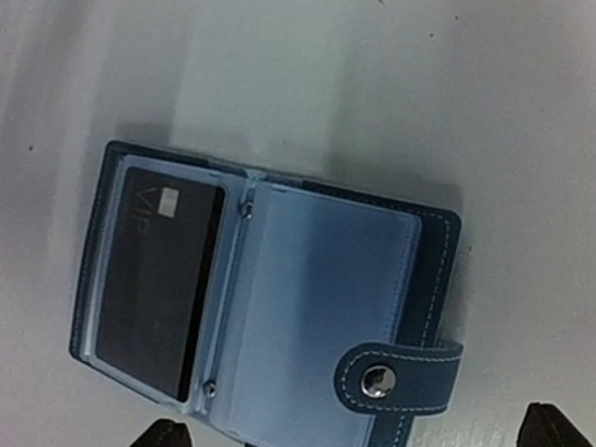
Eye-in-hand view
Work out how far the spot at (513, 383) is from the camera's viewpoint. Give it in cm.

The spot at (513, 383) sits about 15.5 centimeters away.

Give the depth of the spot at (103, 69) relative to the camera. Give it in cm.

It's about 24.3 centimeters away.

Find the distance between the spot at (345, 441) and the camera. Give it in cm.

That's 16.8 centimeters.

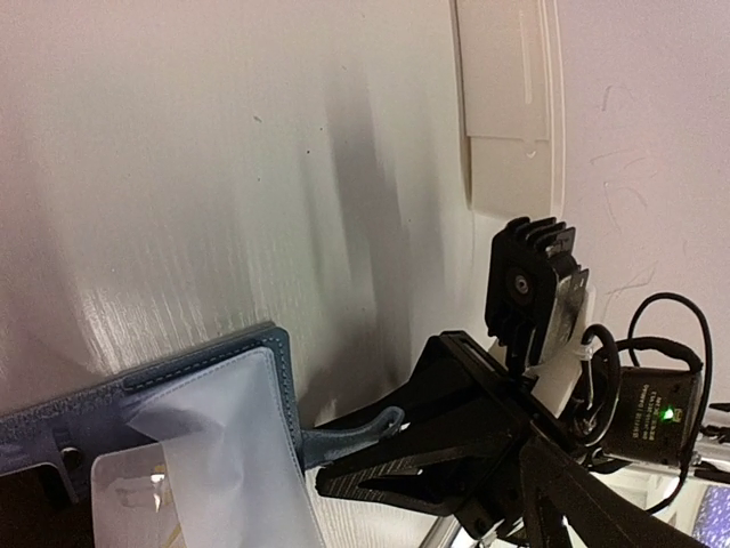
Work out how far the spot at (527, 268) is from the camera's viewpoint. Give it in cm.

The spot at (527, 268) sits about 13.2 centimeters away.

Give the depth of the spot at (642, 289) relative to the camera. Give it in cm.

It's about 56.7 centimeters away.

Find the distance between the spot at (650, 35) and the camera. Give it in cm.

That's 41.2 centimeters.

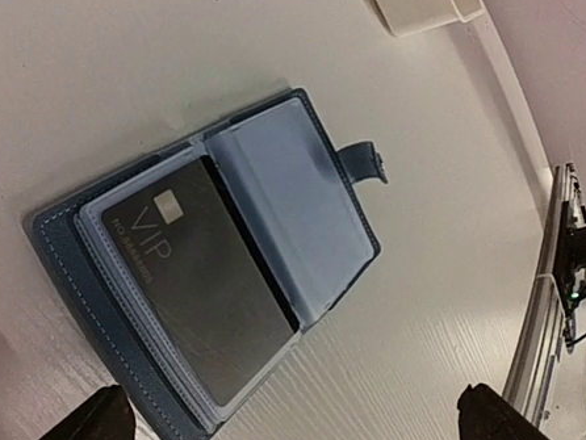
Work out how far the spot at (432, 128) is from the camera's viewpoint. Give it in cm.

The spot at (432, 128) sits about 35.8 centimeters away.

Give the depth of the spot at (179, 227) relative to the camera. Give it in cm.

It's about 16.4 centimeters away.

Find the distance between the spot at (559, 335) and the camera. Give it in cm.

That's 51.3 centimeters.

